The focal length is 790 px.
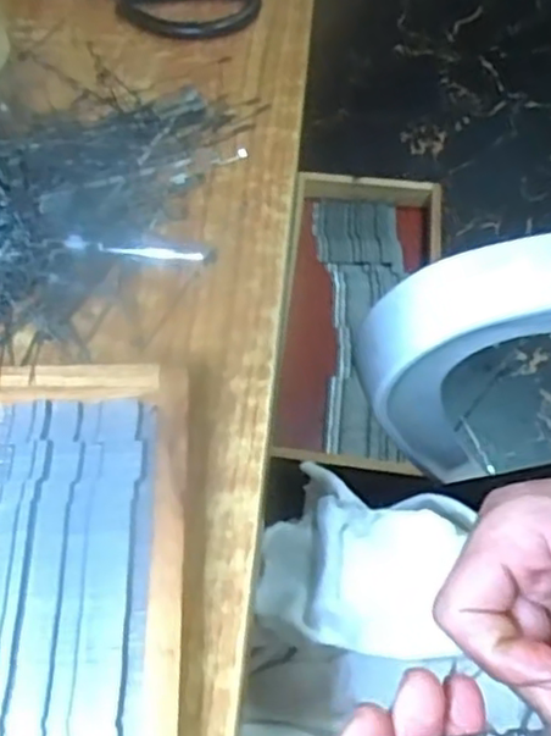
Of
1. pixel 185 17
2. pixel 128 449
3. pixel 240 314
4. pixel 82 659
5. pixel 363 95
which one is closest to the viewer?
pixel 82 659

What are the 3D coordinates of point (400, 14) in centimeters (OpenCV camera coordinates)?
(27.6, -78.5, 172.2)

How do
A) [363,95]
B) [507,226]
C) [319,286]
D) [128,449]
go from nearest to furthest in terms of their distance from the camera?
[128,449] → [319,286] → [507,226] → [363,95]

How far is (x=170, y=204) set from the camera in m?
0.39

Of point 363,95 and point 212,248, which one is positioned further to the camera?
point 363,95

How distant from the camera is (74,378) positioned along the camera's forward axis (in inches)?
12.33

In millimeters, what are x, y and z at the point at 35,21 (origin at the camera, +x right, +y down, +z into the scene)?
(-152, -221, 477)

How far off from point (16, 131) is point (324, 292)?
0.70 m

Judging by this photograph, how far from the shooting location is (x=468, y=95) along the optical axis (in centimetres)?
156.2

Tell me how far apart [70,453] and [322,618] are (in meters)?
0.16

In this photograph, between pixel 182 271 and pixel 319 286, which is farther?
pixel 319 286

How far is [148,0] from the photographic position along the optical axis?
484 millimetres

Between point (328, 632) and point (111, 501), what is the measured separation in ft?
0.48

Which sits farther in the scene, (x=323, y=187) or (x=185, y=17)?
(x=323, y=187)

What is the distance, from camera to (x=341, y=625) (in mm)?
389

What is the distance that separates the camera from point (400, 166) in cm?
146.4

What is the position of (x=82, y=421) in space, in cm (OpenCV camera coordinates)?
(-7.9, 2.2, 31.7)

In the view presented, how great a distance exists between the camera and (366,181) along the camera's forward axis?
3.723 feet

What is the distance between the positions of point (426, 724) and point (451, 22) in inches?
67.59

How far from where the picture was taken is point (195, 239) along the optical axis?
382 millimetres

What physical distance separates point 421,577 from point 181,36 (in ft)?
1.10

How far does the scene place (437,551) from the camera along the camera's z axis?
0.41m

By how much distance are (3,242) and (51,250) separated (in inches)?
0.95
